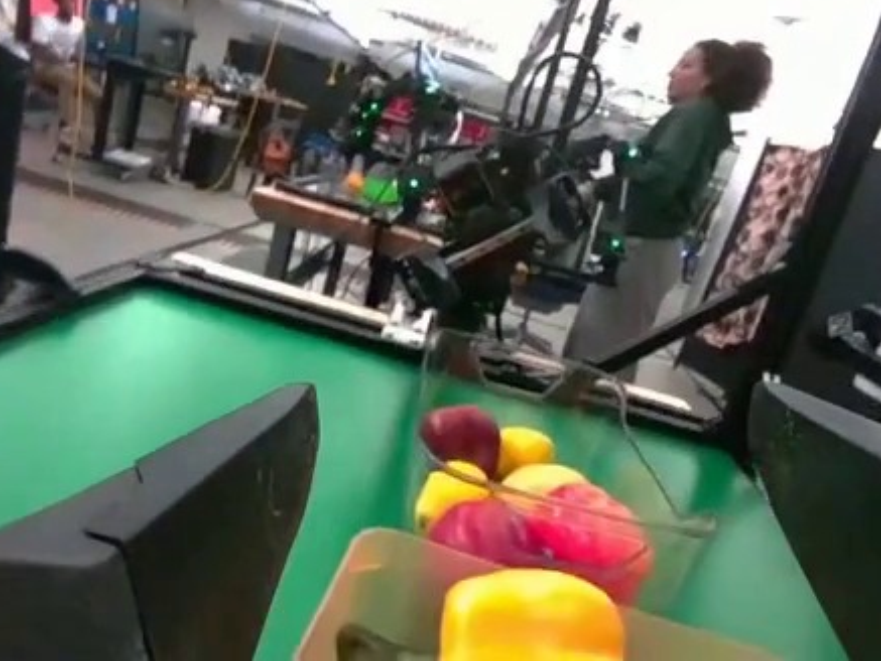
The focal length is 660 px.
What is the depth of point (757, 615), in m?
0.47
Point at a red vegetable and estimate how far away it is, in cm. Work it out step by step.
Location: (458, 430)
Endpoints: (424, 422), (499, 447)
Size in pixels = √((499 − 424)² + (447 − 422)²) = 79 px
Physical size ≈ 5.9 cm
Depth = focal length × physical size ÷ size in pixels = 660 × 5.9 ÷ 79 = 49.3 cm
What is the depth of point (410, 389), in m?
0.69
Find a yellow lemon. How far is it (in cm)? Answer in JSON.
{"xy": [525, 442], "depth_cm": 52.9}
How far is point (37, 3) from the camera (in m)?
4.63
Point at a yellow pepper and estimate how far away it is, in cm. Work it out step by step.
Location: (525, 613)
Endpoints: (444, 614), (619, 614)
Size in pixels = 619 − 444 = 175 px
Physical size ≈ 7.1 cm
Depth = focal length × physical size ÷ size in pixels = 660 × 7.1 ÷ 175 = 26.8 cm
